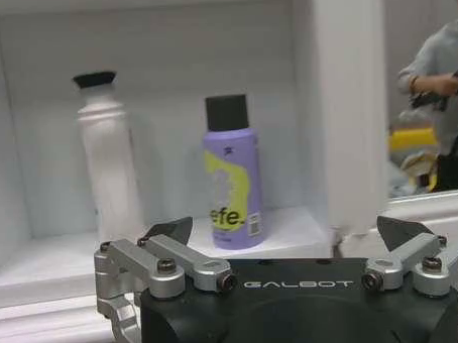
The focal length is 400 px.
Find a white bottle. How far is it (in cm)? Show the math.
Location: (107, 153)
Edge pixels: (87, 161), (132, 153)
Size in pixels = √((132 - 87)² + (161 - 153)²) = 46 px
Actual size ≈ 3.4 cm
Distance from the camera = focal length × actual size / size in pixels = 400 × 3.4 / 46 = 29.6 cm
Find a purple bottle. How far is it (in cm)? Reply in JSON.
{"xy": [232, 172], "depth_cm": 30.7}
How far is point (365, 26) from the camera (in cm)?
27.9
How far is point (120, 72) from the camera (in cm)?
37.0
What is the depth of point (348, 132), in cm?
28.7
